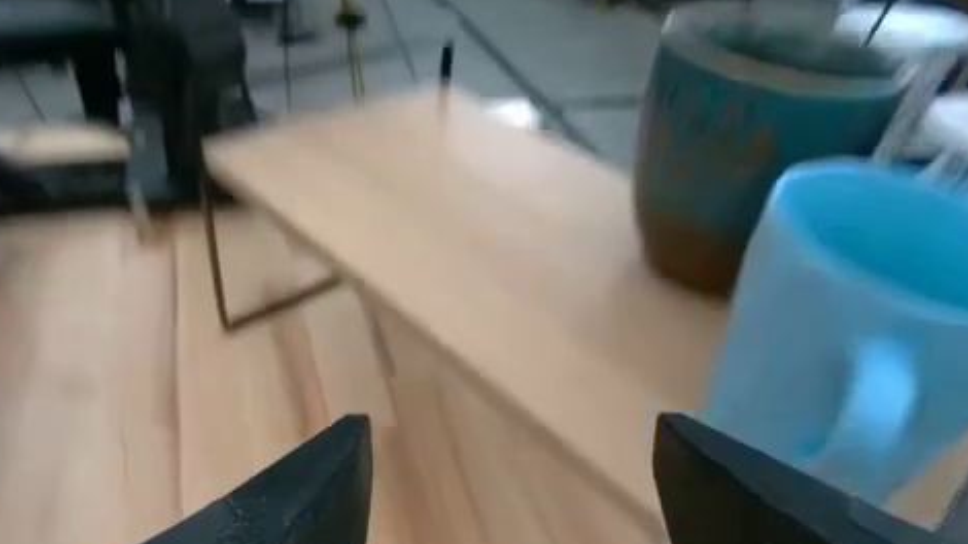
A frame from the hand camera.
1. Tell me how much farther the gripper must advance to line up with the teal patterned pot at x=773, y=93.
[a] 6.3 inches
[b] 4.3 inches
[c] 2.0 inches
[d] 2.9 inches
a
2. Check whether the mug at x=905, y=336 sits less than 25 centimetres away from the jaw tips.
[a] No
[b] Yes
b
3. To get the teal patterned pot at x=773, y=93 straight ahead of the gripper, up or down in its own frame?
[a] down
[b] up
b
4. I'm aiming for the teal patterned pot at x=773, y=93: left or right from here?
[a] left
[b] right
b
